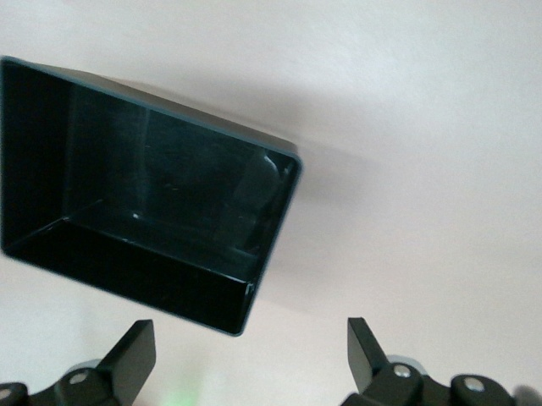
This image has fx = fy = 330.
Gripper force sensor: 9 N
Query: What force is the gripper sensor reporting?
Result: 9 N
Query: the box at 35,161 further than 800 millimeters from cam
(Y/N)
Result: N
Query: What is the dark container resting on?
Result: A pale, plain surface
Query: In terms of distance to the camera, which is greater: the surface at 269,302 or the surface at 420,104?
Result: The farther one is the surface at 269,302.
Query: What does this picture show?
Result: An open, dark rectangular container sits on a pale, plain surface, with two black gripper fingers at the bottom edge of the view.
Query: Depth to the surface at 519,47, please. Answer in mm.
Result: I'd estimate 341 millimeters.
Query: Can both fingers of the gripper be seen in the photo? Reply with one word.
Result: Yes
